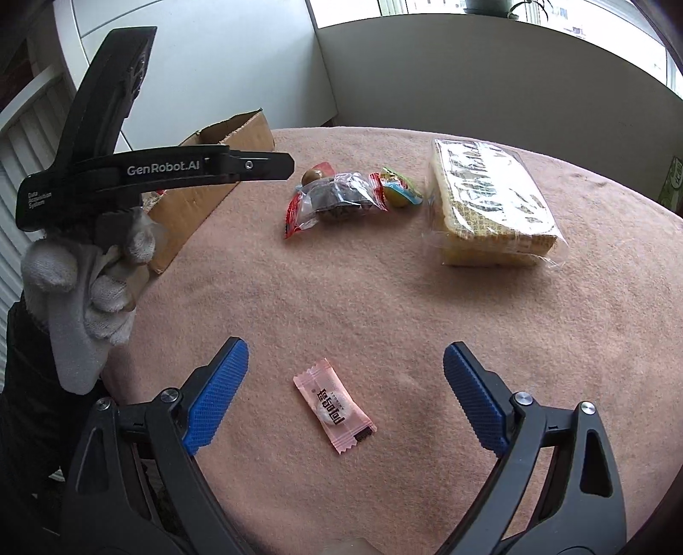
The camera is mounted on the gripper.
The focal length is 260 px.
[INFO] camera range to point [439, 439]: 9.9 centimeters.
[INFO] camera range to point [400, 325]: 14.3 centimeters.
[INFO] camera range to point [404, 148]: 26.8 centimeters.
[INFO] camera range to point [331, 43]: 56.7 centimeters.
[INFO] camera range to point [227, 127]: 35.3 centimeters.
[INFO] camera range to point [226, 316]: 17.4 centimeters.
